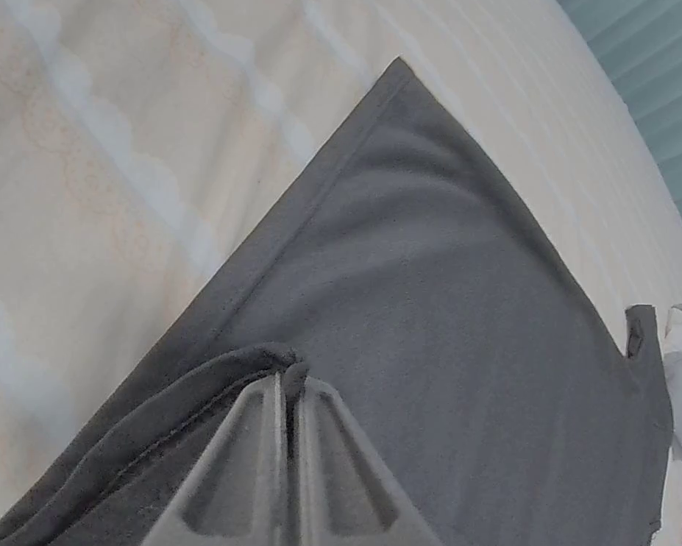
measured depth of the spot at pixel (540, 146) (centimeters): 36.7
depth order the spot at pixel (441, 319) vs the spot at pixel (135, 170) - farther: spot at pixel (441, 319)
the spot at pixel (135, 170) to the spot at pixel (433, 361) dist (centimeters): 16.5
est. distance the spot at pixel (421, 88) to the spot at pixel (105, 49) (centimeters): 19.1
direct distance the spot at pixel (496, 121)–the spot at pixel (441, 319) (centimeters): 21.2
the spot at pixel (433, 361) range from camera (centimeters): 19.6
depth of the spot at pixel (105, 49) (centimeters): 12.4
